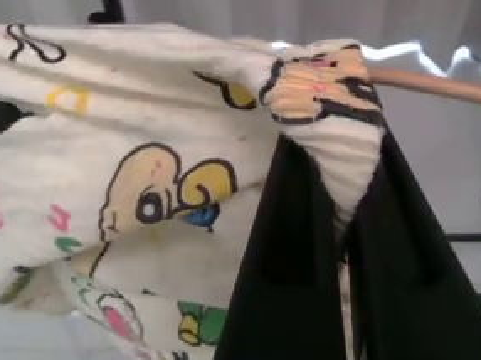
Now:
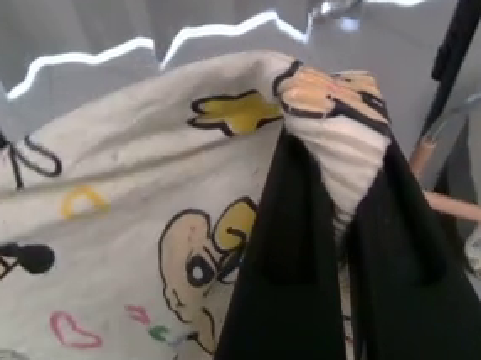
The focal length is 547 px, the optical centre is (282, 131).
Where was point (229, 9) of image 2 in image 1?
[376, 32]
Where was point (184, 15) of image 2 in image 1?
[329, 29]
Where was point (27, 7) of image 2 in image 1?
out of view
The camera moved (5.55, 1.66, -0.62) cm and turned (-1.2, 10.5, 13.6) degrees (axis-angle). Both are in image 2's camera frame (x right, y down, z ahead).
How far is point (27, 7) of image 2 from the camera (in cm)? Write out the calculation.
In image 1: out of view, so can't triangulate
Estimated depth ≈ 137.7 cm
